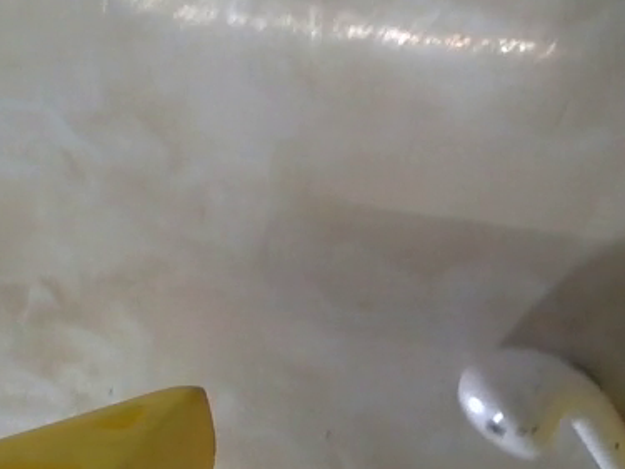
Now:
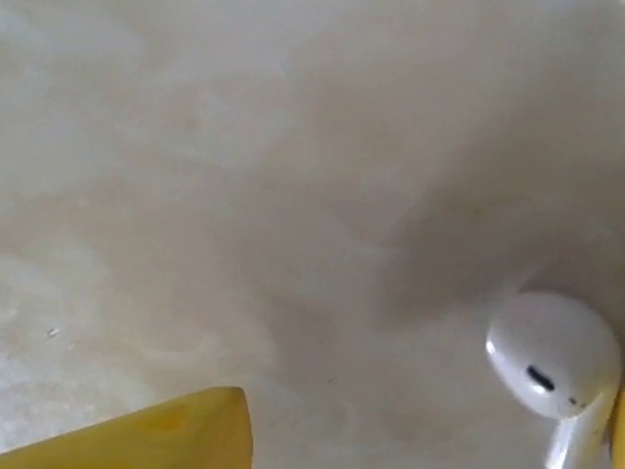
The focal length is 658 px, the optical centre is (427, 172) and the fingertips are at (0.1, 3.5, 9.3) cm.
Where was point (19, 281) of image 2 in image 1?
[88, 347]
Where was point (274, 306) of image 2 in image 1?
[277, 366]
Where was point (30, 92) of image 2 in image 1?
[93, 194]
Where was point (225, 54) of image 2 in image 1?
[226, 156]
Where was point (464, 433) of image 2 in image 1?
out of view
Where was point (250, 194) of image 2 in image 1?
[251, 269]
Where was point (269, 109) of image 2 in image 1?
[260, 199]
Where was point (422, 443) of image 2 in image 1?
out of view
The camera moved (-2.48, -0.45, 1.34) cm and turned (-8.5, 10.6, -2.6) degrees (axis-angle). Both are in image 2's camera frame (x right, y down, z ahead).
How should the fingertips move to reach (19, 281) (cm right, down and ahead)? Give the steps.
Match in image 1: (88, 347)
Lens distortion: small
Corrected for the turn = (88, 347) rotated by (8.5, -10.6, 2.6) degrees = (-78, 241)
Parallax in x = -78 − 19 = -97 px
Pixels from centre = -78 − 427 = -505 px
Depth = (focal length × move right − pixels from centre × move ahead) ÷ parallax = (658 × (-2.48) − (-505) × 1.34) ÷ (-97) = (-1631.84 − (-676.7)) ÷ (-97) = -955.14 ÷ (-97) = 9.8 cm
Right of the camera = (x − centre x) × depth ÷ focal length = (19 − 427) × 9.8 ÷ 658 = -6.1 cm
Down from the camera = (y − centre y) × depth ÷ focal length = (281 − 172) × 9.8 ÷ 658 = 1.6 cm
Offset = (right, down, depth) − fingertips = (-6.1, 1.6, 9.8) − (0.1, 3.5, 9.3) = (-6.2, -1.9, 0.5) cm
Would closing now pinch that exact spot? no
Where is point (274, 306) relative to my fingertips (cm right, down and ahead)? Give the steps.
Match in image 1: (277, 366)
Lens distortion: small
Corrected for the turn = (277, 366) rotated by (8.5, -10.6, 2.6) degrees = (142, 262)
Parallax in x = 142 − 274 = -132 px
Pixels from centre = 142 − 427 = -285 px
Depth = (focal length × move right − pixels from centre × move ahead) ÷ parallax = (658 × (-2.48) − (-285) × 1.34) ÷ (-132) = (-1631.84 − (-381.9)) ÷ (-132) = -1249.94 ÷ (-132) = 9.5 cm
Right of the camera = (x − centre x) × depth ÷ focal length = (274 − 427) × 9.5 ÷ 658 = -2.2 cm
Down from the camera = (y − centre y) × depth ÷ focal length = (306 − 172) × 9.5 ÷ 658 = 1.9 cm
Offset = (right, down, depth) − fingertips = (-2.2, 1.9, 9.5) − (0.1, 3.5, 9.3) = (-2.3, -1.6, 0.2) cm
Would closing now pinch that exact spot? maybe
